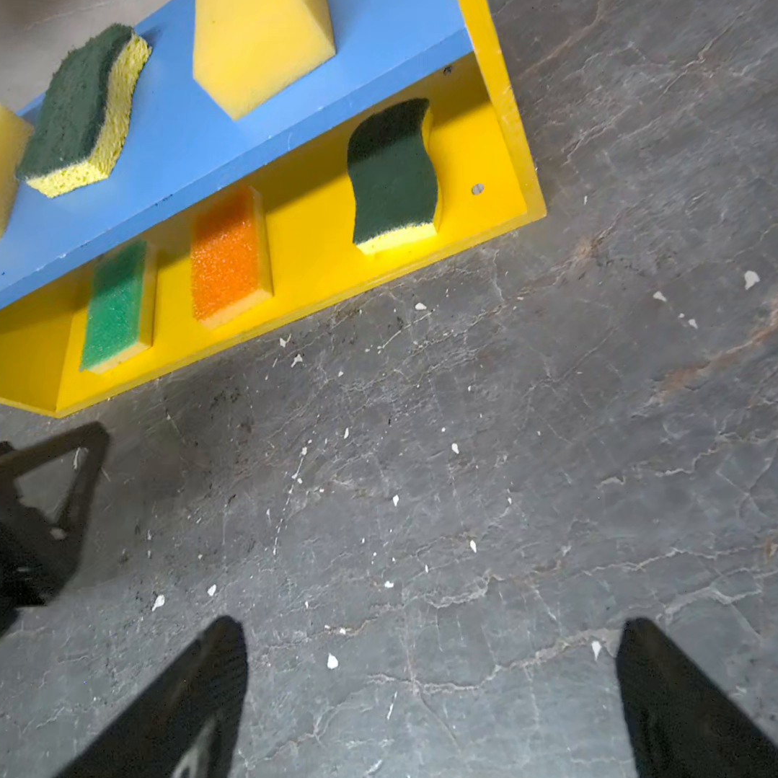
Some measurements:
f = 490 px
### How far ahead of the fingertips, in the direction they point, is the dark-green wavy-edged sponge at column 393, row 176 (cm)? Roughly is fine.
Approx. 33 centimeters.

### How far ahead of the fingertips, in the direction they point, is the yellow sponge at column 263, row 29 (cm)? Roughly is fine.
Approx. 23 centimeters.

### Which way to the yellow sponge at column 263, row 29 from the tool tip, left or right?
Left.

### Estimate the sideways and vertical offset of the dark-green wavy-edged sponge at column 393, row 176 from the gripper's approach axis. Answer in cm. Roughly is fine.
Move 3 centimeters left and 4 centimeters up.

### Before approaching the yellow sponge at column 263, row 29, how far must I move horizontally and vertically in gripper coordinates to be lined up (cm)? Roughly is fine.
The gripper should go 8 centimeters left and 12 centimeters up.

